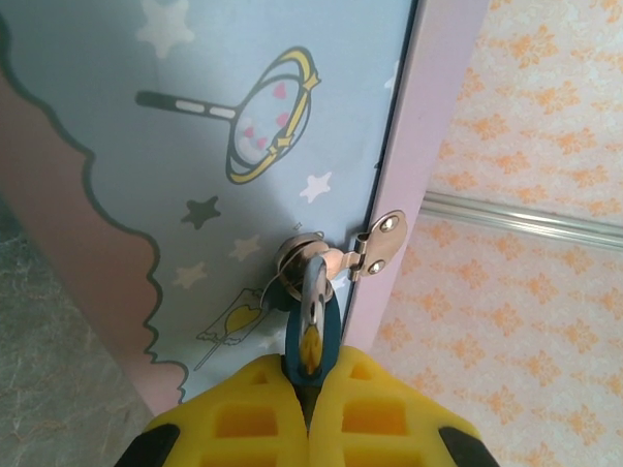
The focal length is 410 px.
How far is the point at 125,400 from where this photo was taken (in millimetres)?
263

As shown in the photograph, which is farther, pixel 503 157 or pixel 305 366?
pixel 503 157

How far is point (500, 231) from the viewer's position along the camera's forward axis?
0.792 metres

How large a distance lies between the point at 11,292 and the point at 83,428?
0.356 ft

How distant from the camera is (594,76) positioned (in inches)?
20.13

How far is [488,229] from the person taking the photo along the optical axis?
795mm

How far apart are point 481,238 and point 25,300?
2.516ft

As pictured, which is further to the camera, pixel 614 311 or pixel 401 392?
pixel 614 311

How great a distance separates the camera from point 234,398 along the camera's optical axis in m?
0.074

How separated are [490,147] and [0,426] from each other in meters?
0.684

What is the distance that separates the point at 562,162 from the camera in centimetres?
65.2

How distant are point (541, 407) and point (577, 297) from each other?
8.33 inches

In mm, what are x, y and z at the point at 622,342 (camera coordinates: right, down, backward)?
(527, 185, -696)

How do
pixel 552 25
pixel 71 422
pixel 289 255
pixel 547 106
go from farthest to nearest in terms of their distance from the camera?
pixel 547 106
pixel 552 25
pixel 71 422
pixel 289 255

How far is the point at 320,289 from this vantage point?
0.283 ft

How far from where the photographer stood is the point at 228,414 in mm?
73

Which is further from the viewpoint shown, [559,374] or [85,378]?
[559,374]

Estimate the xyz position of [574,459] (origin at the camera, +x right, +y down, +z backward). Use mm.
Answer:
(399, 342, -621)

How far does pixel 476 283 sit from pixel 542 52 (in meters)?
0.400

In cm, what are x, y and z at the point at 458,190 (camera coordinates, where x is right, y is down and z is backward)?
(28.0, -8.2, -78.2)

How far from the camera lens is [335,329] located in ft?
0.294

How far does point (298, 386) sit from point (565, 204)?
2.647ft

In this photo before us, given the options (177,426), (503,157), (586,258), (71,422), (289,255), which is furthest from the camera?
(586,258)
